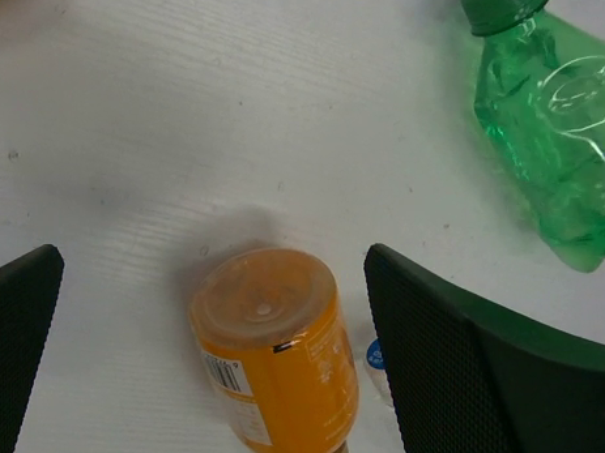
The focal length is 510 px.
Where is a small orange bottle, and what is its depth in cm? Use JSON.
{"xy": [265, 312], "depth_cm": 20.3}
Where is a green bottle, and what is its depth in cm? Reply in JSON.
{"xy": [558, 110], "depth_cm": 22.0}
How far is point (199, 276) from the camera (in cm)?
24.0
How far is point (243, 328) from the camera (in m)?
0.195
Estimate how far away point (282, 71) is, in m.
0.228
